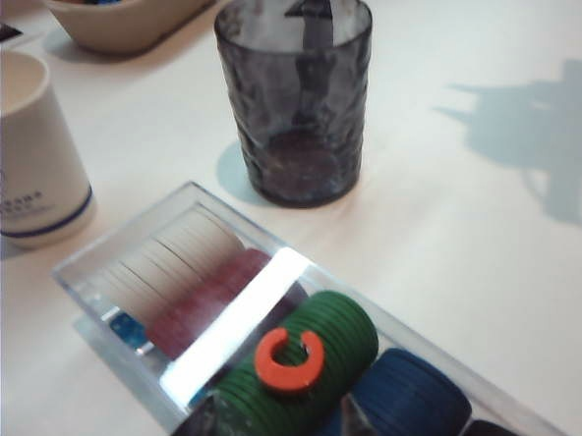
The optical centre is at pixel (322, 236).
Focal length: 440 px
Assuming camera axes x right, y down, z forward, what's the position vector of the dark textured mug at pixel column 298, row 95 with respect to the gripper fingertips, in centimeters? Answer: (-0.2, -10.4, 11.3)
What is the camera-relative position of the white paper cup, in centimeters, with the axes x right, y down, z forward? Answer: (-14.0, -1.8, 22.8)
